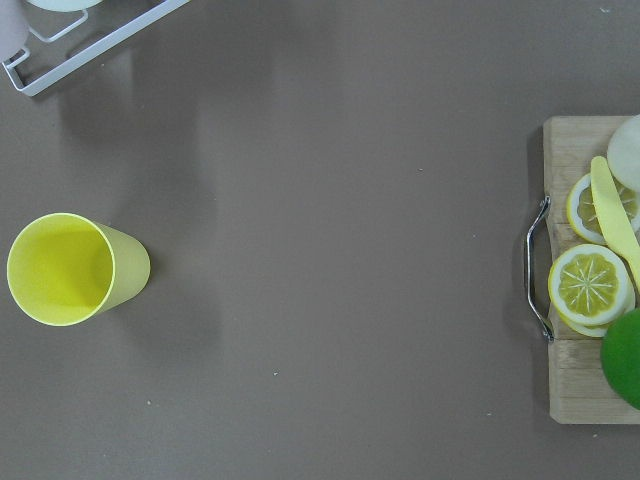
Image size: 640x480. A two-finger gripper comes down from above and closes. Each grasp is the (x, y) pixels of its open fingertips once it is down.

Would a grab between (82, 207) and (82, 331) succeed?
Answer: Yes

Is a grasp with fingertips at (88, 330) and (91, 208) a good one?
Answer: Yes

